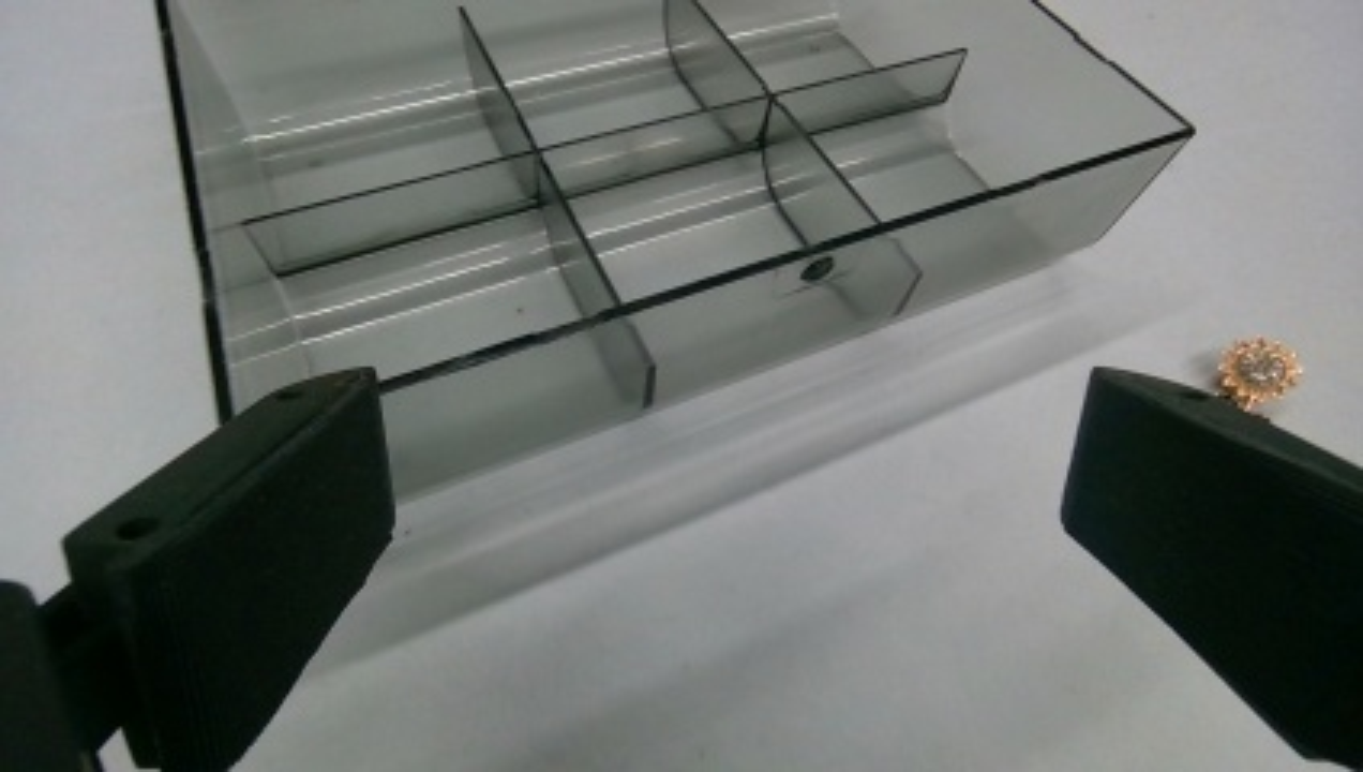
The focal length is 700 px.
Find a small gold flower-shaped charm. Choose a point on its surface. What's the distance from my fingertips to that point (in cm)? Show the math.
Where the fingertips would meet: pixel (741, 432), depth ≈ 11.4 cm
Small gold flower-shaped charm: pixel (1261, 371), depth ≈ 15.5 cm
Ahead = object depth - fingertip depth = 15.5 - 11.4 = 4.1 cm
Right of the fingertips ≈ 12.0 cm
Down from the fingertips ≈ -1.1 cm
Total distance = sqrt(ahead^2 + right^2 + down^2) = sqrt(4.1^2 + 12.0^2 + (-1.1)^2) = 12.7 cm
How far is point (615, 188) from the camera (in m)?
0.174
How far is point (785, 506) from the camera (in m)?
0.139
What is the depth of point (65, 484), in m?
0.130
